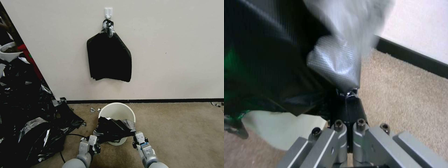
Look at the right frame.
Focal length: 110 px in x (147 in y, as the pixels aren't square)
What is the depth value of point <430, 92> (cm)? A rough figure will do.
48 centimetres
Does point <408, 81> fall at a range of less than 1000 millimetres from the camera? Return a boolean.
true
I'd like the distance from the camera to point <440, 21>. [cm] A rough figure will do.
42 centimetres
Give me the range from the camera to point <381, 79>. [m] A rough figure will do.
0.46 metres
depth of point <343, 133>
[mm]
87 millimetres
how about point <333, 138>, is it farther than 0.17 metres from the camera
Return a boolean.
false
